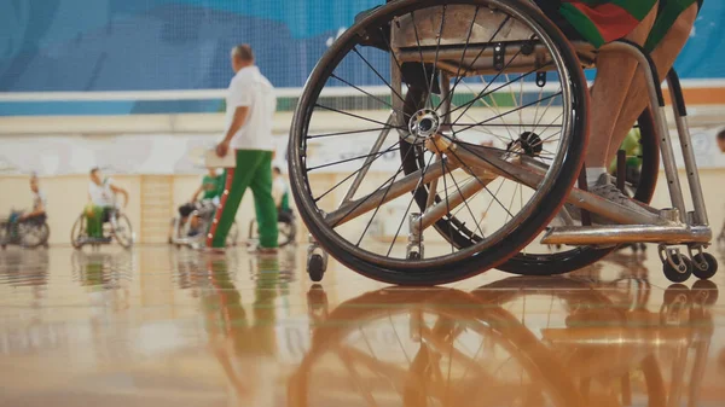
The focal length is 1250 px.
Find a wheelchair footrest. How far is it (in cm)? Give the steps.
Location: (626, 234)
Edge pixels: (544, 236), (712, 233)
Span in the image = √((712 − 544)² + (236 − 233)²) = 168 px
Actual span ≈ 36.2 cm
Distance = focal length × actual span / span in the image = 1250 × 36.2 / 168 = 269.3 cm
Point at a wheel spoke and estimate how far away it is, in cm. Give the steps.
Location: (505, 114)
Edge pixels: (457, 132), (561, 92)
Span in the image = √((561 − 457)² + (132 − 92)²) = 111 px
Actual span ≈ 24.3 cm
Distance = focal length × actual span / span in the image = 1250 × 24.3 / 111 = 273.6 cm
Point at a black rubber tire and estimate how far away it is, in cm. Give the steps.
Location: (591, 251)
Edge pixels: (541, 274), (659, 143)
Span in the image = √((659 − 541)² + (274 − 143)²) = 176 px
Actual span ≈ 44.0 cm
Distance = focal length × actual span / span in the image = 1250 × 44.0 / 176 = 312.5 cm
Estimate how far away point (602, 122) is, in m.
2.91
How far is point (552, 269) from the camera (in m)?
3.11
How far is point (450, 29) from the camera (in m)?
2.73
